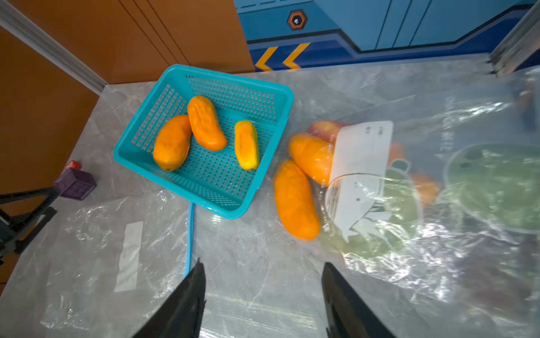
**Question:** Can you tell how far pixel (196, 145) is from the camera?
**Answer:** Roughly 50.8 cm from the viewpoint.

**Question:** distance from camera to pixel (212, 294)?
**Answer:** Looks like 37.4 cm.

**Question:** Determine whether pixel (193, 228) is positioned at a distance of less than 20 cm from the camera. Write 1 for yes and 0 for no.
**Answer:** 0

